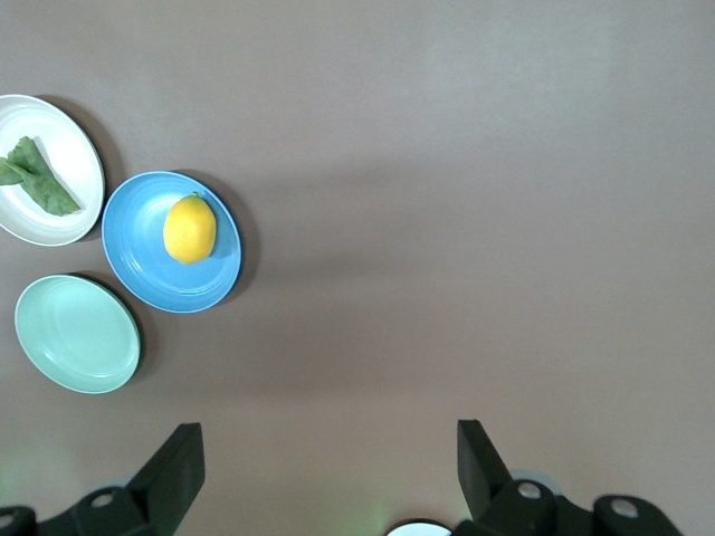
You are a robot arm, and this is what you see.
Operator: If my eyes are on the lemon and I'm where the camera is, should I glance left or right to spot the lettuce?
1: left
2: right
Robot: 1
Operator: If the arm on the image's left takes whichever of the two is further left, which does it take, the lettuce or the lemon?
1: the lettuce
2: the lemon
Robot: 1
Operator: Which would hide a larger part of the camera image when carried close to the lens, the lemon or the blue plate at column 142, row 258?
1: the blue plate
2: the lemon
Robot: 1
